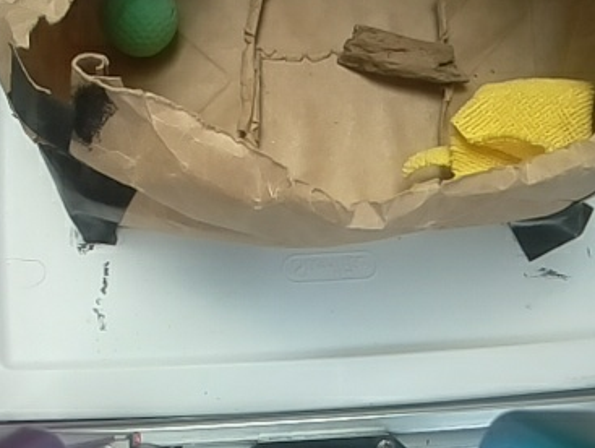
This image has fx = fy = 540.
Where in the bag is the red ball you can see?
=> The ball is green, at the upper left.
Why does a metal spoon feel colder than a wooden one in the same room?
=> Metal conducts heat away from your hand faster than wood does.
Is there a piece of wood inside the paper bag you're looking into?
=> Yes, a piece of wood is lying in the bag.
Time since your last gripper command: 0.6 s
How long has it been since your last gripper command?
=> It has been 0.6 seconds since my last gripper command.
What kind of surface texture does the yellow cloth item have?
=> A bumpy, knitted texture
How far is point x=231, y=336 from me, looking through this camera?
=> 0.270 m.
